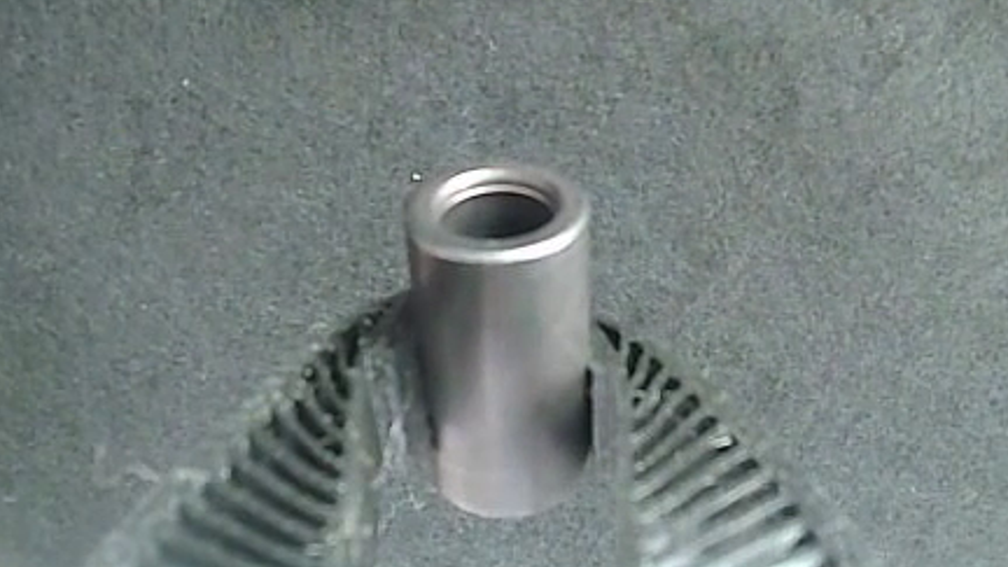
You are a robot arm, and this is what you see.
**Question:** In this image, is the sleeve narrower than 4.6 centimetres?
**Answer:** yes

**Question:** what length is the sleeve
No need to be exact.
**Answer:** about 4 centimetres

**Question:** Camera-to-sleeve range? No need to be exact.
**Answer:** about 11 centimetres

